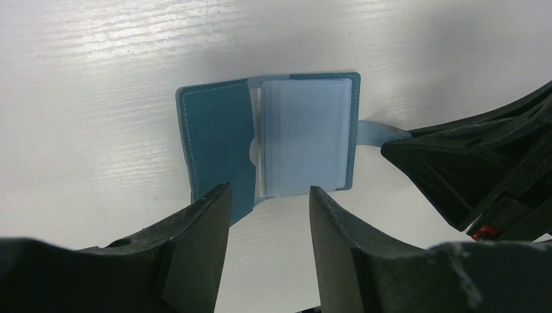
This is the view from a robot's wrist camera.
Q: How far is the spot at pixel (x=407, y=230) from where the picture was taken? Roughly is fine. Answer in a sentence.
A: The range from the camera to the spot at pixel (x=407, y=230) is 0.30 m.
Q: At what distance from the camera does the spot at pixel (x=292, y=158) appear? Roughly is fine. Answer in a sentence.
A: The depth of the spot at pixel (x=292, y=158) is 0.24 m.
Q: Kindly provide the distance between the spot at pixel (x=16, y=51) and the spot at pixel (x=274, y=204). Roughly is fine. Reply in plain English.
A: Straight-line distance, the spot at pixel (x=16, y=51) to the spot at pixel (x=274, y=204): 0.21 m.
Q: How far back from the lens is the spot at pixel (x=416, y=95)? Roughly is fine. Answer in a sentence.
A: By my estimate, the spot at pixel (x=416, y=95) is 0.25 m from the camera.
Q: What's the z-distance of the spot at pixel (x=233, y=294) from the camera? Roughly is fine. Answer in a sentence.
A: Relative to the camera, the spot at pixel (x=233, y=294) sits at a depth of 0.28 m.
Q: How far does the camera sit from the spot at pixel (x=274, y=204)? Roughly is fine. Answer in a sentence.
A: The spot at pixel (x=274, y=204) has a depth from the camera of 0.25 m.
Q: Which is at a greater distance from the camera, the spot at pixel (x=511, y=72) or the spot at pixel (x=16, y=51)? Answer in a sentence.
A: Of the pair the spot at pixel (x=511, y=72) and the spot at pixel (x=16, y=51), the one farther out is the spot at pixel (x=511, y=72).
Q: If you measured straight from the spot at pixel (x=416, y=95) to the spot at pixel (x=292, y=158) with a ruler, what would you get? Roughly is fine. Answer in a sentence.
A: Taking depth into account, the spot at pixel (x=416, y=95) and the spot at pixel (x=292, y=158) are 0.12 m apart.
